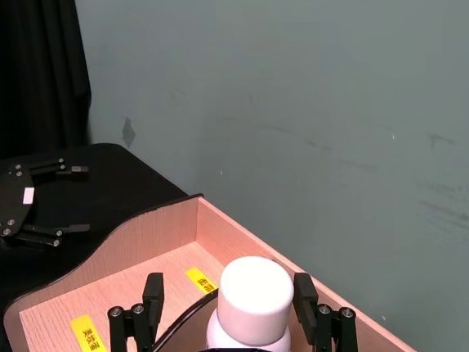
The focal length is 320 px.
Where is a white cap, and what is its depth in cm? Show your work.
Position in the image: (256, 287)
Opposite edges: (219, 293), (289, 308)
Apparent size = sqrt((289 - 219)**2 + (308 - 293)**2) = 72 px
Real size ~ 3.5 cm
Depth = focal length * real size / apparent size = 320 * 3.5 / 72 = 15.6 cm
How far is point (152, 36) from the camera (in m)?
0.584
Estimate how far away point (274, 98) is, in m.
0.403
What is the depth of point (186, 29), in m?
0.502
